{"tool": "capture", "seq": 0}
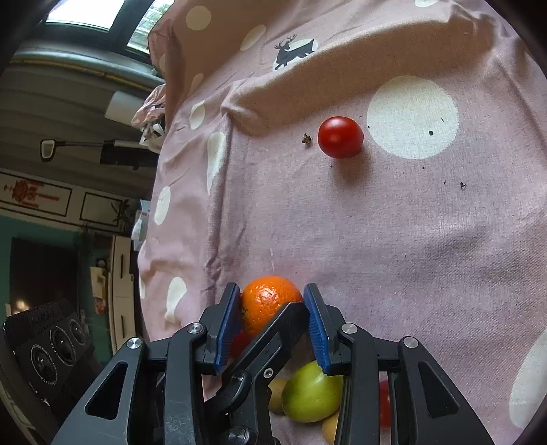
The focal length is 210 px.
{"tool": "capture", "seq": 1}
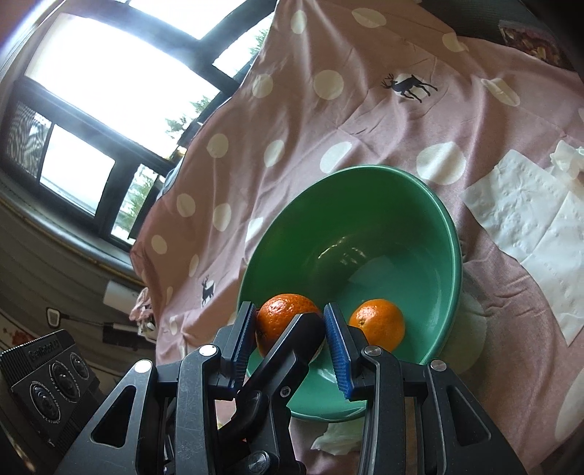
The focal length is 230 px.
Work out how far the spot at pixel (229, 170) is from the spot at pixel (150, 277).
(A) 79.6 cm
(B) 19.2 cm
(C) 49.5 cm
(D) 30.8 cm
C
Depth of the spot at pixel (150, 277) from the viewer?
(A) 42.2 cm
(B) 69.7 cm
B
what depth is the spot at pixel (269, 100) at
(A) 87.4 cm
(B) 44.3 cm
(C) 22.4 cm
B
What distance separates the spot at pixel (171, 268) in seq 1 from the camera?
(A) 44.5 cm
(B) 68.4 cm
B
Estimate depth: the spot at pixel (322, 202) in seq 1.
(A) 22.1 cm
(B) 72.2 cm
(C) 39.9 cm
A
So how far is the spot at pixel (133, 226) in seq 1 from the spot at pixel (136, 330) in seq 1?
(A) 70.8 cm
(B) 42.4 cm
A
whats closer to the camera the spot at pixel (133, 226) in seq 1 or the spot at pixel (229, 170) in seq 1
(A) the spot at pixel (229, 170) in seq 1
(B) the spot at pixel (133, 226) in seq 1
A
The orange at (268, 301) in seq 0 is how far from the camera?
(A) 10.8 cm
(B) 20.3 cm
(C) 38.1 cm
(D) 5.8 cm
A
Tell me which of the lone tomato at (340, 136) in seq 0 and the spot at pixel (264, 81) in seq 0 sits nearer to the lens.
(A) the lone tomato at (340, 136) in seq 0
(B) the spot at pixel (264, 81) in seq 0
A
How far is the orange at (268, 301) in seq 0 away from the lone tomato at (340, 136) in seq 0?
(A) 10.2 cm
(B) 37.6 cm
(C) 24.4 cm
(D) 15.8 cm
A
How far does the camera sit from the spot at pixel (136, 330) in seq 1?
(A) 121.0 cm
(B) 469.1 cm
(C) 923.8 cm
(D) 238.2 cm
A
